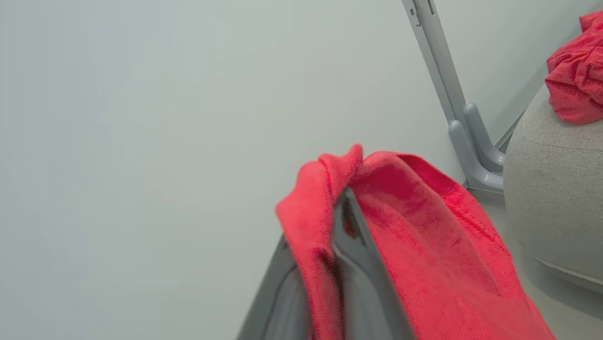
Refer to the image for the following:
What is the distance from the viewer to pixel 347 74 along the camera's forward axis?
62.2 centimetres

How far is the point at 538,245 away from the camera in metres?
0.53

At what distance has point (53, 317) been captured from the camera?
0.43 metres

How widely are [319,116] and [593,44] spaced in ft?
1.26

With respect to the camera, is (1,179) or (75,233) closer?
(1,179)

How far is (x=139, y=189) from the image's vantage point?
465 millimetres

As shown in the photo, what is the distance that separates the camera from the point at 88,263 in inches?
17.53

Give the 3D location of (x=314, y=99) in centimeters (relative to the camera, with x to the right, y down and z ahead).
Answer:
(2.3, -12.2, 59.1)

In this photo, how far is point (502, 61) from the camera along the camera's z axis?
859mm

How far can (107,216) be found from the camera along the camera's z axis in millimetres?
449

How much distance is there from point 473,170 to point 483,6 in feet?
1.27

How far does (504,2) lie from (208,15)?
29.66 inches

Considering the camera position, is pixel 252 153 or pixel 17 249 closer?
pixel 17 249

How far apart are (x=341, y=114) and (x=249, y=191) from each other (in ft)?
0.72

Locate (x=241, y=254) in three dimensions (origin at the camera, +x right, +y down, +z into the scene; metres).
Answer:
(-0.096, 0.136, 0.558)

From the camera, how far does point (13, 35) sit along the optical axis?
366mm

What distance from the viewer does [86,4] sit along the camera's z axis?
39.6cm

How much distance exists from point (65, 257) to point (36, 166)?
0.12 m

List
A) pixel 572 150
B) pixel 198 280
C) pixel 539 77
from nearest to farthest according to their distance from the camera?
1. pixel 572 150
2. pixel 198 280
3. pixel 539 77

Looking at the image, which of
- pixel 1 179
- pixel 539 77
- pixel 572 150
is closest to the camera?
pixel 1 179

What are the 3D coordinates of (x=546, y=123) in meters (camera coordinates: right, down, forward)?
(0.348, -0.066, 0.469)

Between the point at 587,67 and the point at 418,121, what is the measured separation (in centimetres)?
36.1

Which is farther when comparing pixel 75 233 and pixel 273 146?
pixel 273 146
